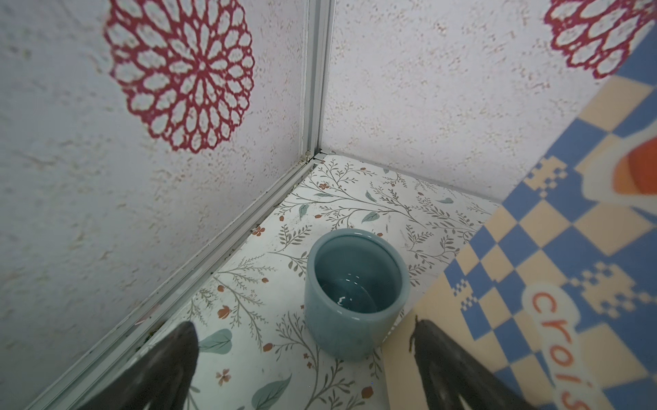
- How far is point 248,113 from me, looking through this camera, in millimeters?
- Close to 326 millimeters.
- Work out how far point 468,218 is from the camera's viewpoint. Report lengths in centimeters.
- Maybe 32.9 centimeters.
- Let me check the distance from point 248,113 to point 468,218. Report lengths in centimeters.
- That's roughly 34.5 centimeters.
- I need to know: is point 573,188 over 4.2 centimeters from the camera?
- yes
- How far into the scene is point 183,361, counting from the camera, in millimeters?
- 84 millimeters from the camera.
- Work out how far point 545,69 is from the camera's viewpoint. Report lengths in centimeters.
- That's 30.1 centimeters.
